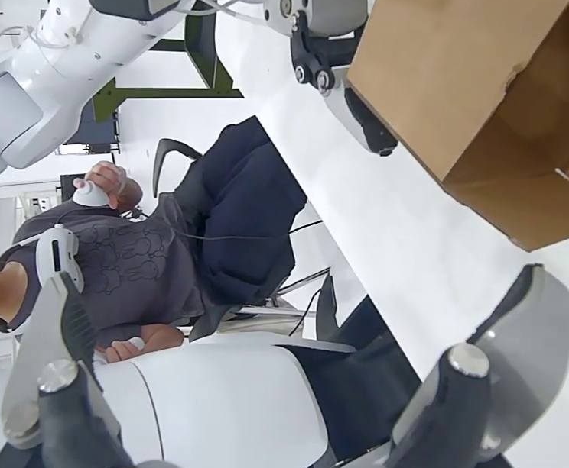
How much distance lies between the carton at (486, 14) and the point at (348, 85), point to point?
8.3 cm.
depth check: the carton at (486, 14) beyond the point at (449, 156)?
Nope.
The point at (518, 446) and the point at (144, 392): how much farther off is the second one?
13.2 cm.
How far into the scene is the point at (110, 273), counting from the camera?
81.4 cm.
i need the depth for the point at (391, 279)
31.0 cm.
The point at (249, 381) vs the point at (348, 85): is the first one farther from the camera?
Yep.
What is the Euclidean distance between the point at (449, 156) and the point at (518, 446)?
19.9 cm.
